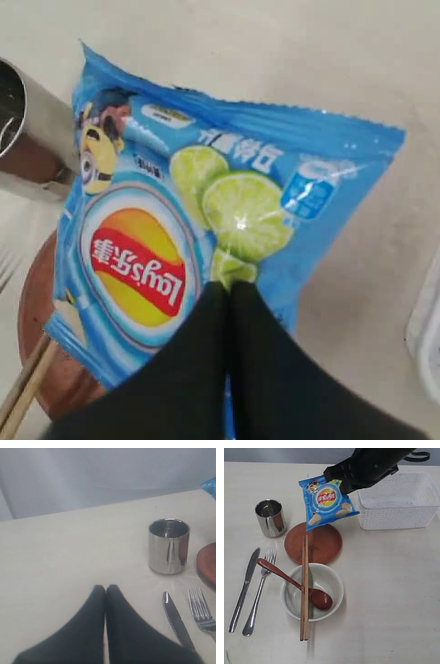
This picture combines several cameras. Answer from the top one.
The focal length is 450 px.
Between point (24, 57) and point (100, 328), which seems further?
point (24, 57)

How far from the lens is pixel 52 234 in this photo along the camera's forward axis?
11.44 inches

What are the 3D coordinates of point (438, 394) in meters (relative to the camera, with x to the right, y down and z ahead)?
(0.112, 0.089, 0.238)

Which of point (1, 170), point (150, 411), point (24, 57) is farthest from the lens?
point (24, 57)

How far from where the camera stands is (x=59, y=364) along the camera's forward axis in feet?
0.873

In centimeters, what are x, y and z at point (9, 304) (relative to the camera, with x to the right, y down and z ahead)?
(-13.7, 5.5, 29.9)

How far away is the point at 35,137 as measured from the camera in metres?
0.237

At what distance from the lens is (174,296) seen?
138 millimetres

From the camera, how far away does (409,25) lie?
27.5 centimetres

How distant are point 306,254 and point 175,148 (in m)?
0.049

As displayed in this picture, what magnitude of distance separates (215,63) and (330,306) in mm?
172

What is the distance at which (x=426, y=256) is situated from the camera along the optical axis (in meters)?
0.251

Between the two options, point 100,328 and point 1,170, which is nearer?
point 100,328

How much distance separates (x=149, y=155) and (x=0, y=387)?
0.745ft

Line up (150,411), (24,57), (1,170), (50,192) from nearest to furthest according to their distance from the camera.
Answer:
(150,411) → (1,170) → (50,192) → (24,57)

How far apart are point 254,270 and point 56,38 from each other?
0.286 meters

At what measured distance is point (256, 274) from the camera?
4.99 inches

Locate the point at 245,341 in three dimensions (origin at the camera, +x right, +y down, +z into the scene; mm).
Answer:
(5, 23, 87)

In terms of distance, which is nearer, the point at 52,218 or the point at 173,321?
the point at 173,321

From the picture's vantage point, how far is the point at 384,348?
248 mm

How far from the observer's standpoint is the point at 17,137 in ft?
0.745

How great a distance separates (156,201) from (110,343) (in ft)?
0.165
